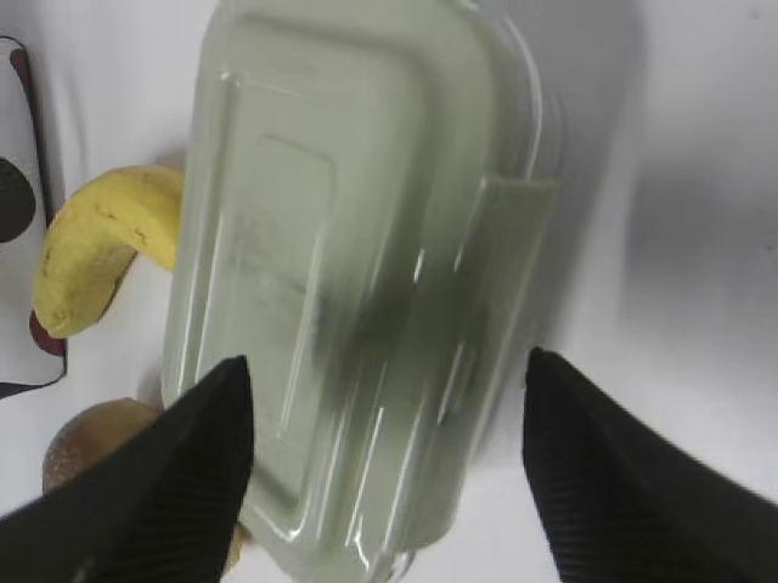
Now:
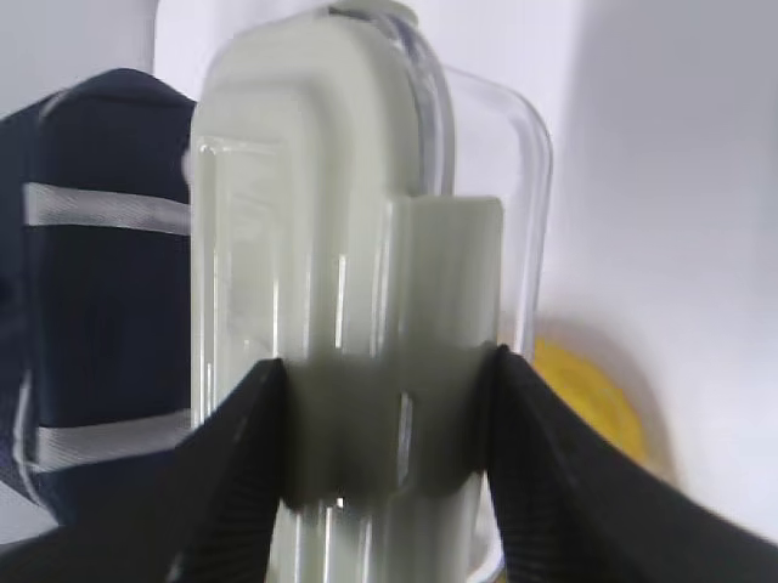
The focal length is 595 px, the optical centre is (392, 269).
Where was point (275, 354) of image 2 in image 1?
moved
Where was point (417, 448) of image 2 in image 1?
moved
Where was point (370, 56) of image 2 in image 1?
moved
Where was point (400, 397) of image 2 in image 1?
moved
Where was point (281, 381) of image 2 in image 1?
on the gripper
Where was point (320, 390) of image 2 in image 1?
moved
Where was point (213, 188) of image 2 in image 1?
moved
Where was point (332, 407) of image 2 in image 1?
moved
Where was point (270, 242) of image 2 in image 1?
moved
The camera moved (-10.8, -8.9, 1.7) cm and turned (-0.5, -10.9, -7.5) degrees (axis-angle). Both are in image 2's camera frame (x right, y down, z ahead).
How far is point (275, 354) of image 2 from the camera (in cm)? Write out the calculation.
Match in image 1: it moved, so can't triangulate
Depth by eye ~ 11.6 cm
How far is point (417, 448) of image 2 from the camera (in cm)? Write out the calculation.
Match in image 1: it moved, so can't triangulate
Depth by eye ~ 9.8 cm
